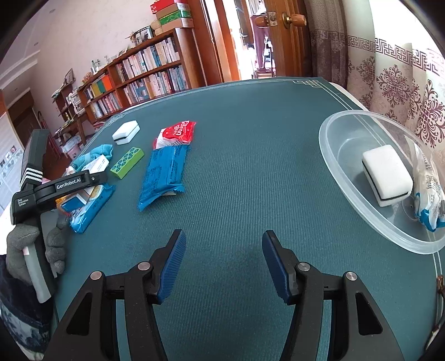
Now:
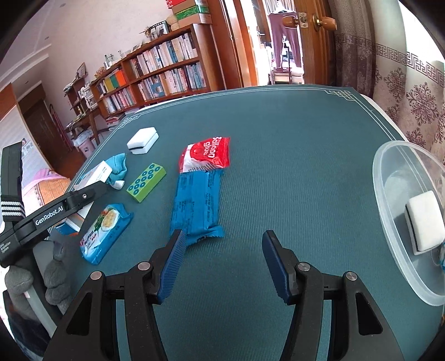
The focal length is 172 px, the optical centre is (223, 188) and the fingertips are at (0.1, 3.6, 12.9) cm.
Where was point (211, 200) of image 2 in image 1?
[175, 164]
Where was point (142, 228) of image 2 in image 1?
[121, 197]
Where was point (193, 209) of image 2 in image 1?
[160, 172]
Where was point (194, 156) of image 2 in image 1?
[165, 136]
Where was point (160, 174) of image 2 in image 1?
[139, 155]
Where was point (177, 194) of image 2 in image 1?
[149, 164]
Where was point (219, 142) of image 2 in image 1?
[186, 124]
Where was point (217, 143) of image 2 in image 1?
[185, 125]
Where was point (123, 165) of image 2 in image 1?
[108, 152]
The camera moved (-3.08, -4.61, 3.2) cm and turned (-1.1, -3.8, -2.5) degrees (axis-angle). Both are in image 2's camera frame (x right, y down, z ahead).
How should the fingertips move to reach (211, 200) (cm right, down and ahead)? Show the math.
Match in image 1: (175, 164)
Lens distortion: small
Without the rotation = (175, 164) rotated by (1.1, 3.8, 2.5) degrees = (188, 159)
Shift in y = 159 - 200 = -41 px
Pixels from centre = 159 - 188 = -29 px
Depth = (focal length * move down - pixels from centre * move ahead) / shift = (172 * (-4.61) - (-29) * 3.2) / (-41) = (-792.92 - (-92.8)) / (-41) = -700.12 / (-41) = 17.1 cm
Right of the camera = (x - centre x) * depth / focal length = (211 - 223) * 17.1 / 172 = -1.2 cm
Down from the camera = (y - centre y) * depth / focal length = (200 - 188) * 17.1 / 172 = 1.2 cm
From the fingertips = (right, down, depth) - fingertips = (-1.2, 1.2, 17.1) - (0.1, 3.6, 12.9) = (-1.3, -2.4, 4.2) cm
Between the fingers? no
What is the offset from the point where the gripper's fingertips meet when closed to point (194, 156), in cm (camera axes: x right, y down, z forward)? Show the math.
Match in image 1: (165, 136)
Lens distortion: too large to triangulate
Depth ≈ 21.4 cm
Right of the camera = (x - centre x) * depth / focal length = (194 - 223) * 21.4 / 172 = -3.6 cm
Down from the camera = (y - centre y) * depth / focal length = (156 - 188) * 21.4 / 172 = -4.0 cm
From the fingertips = (right, down, depth) - fingertips = (-3.6, -4.0, 21.4) - (0.1, 3.6, 12.9) = (-3.7, -7.6, 8.5) cm
Between the fingers? no
